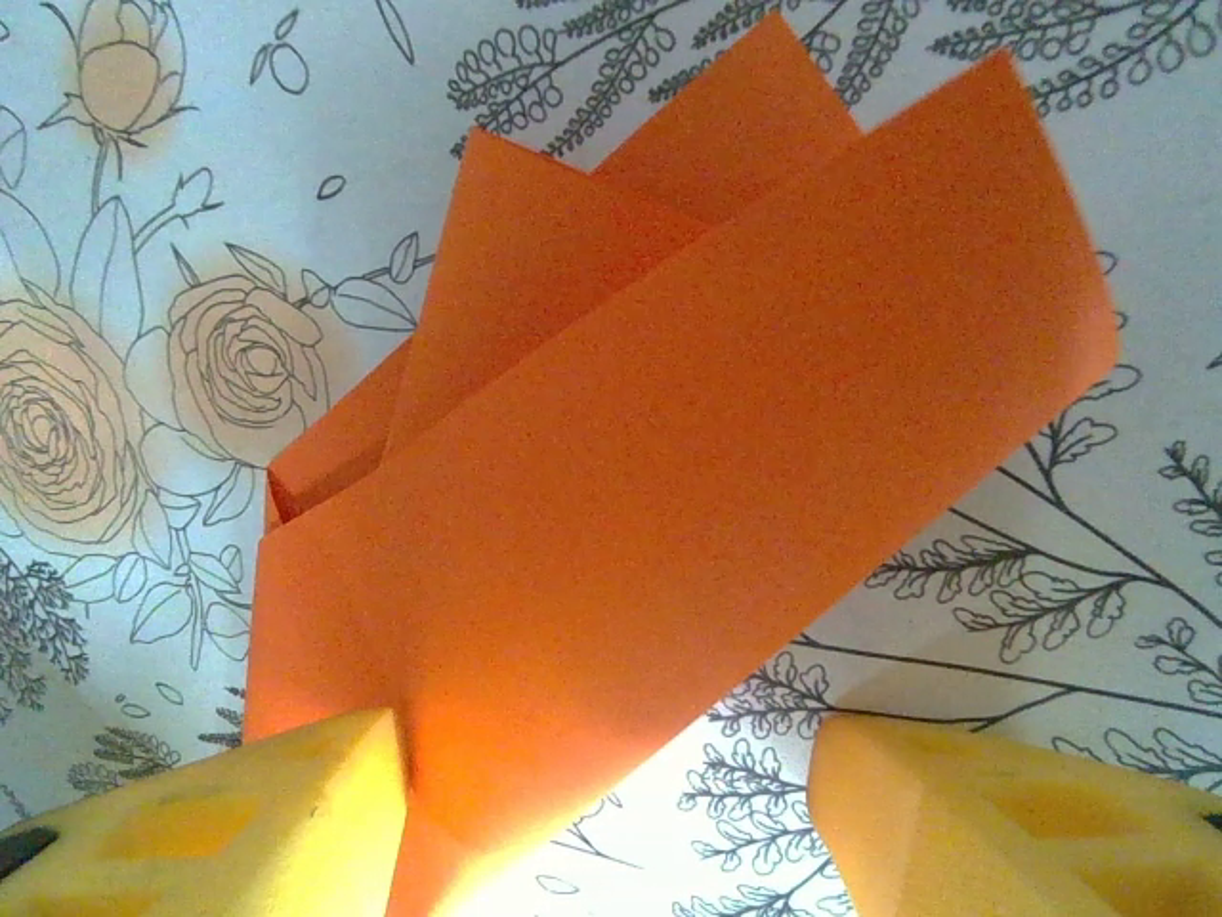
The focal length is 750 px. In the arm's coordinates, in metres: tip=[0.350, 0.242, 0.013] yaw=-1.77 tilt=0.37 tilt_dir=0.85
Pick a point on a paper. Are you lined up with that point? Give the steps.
Paper: pixel (728, 428)
Where the gripper would land: (626, 742)
Error right in the image ≈ 0.013 m
Error up in the image ≈ 0.042 m
Image right, in the arm's axes = (cos(yaw), sin(yaw)) = (cos(-1.77), sin(-1.77)) = (-0.198, -0.980)
Image up, in the arm's axes = (-sin(yaw), cos(yaw)) = (0.980, -0.198)
Move = error right × image right + error up × image up = 0.013 × (-0.198, -0.980) + 0.042 × (0.980, -0.198) = (0.039, -0.021) m
New position = tip + move = (0.350, 0.242) + (0.039, -0.021) = (0.389, 0.221) m
Distance to move = √(0.039² + (-0.021)²) = 0.044 m
Lined up (within 0.02 m)? 0.044 ≥ 0.02, so no
